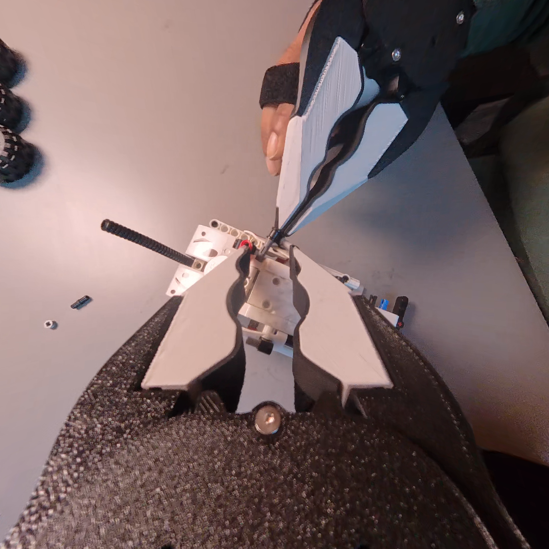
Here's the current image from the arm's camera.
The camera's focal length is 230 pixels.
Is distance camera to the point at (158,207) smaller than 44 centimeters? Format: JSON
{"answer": true}
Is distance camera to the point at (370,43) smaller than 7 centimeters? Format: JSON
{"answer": false}
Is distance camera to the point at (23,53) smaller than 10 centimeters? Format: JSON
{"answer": false}
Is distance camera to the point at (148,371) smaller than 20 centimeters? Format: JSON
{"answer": true}
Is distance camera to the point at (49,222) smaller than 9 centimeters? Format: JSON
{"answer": false}
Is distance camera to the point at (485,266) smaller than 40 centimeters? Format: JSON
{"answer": true}
